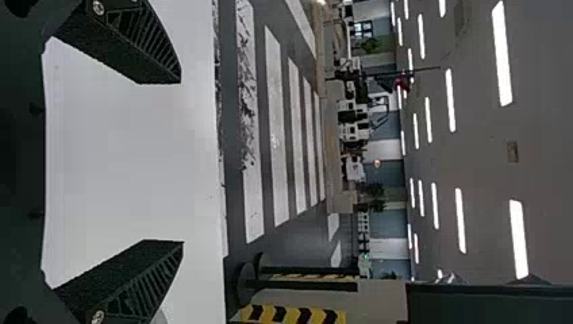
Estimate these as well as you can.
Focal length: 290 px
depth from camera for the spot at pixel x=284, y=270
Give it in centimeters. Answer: 261.3
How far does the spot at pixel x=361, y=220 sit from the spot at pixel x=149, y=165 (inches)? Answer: 536.2
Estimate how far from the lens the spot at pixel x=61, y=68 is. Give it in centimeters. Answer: 29.9
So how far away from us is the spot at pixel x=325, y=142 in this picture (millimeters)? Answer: 6835
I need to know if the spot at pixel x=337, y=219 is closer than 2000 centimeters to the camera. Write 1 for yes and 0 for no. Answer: 1
